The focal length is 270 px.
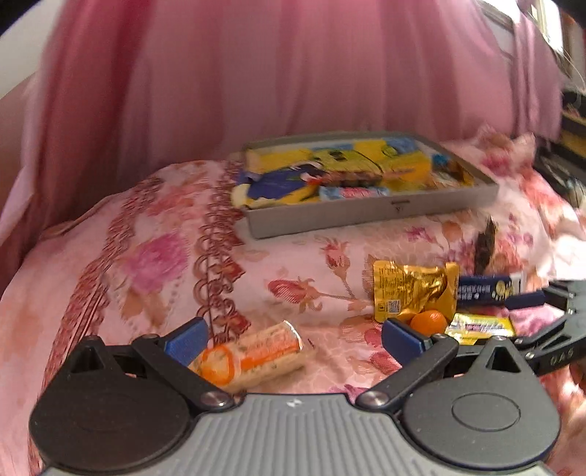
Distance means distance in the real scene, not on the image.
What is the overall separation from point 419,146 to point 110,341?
599mm

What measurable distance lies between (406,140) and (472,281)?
35.1 cm

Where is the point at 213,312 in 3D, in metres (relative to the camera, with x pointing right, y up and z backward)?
(-0.073, -0.053, -0.234)

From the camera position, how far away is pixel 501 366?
7.2cm

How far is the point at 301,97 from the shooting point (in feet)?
1.724

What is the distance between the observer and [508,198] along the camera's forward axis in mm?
341

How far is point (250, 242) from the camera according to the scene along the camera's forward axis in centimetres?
28.8

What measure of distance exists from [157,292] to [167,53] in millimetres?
405

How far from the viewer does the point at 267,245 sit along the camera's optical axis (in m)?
0.283

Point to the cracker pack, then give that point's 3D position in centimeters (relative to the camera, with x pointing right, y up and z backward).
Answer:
(253, 357), at (-3.2, -8.0, -19.6)

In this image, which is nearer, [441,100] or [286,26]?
[286,26]

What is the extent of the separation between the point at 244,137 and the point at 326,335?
1.606 feet

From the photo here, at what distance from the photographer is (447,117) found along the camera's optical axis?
0.514 metres

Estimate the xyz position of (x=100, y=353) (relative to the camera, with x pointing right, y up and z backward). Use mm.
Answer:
(-65, -34, -69)

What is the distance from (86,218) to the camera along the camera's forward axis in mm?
368

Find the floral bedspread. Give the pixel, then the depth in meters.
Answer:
(154,256), 0.262 meters

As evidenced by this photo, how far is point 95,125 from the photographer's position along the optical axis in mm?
361

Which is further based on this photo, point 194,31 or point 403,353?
point 194,31

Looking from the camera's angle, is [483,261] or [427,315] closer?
[427,315]
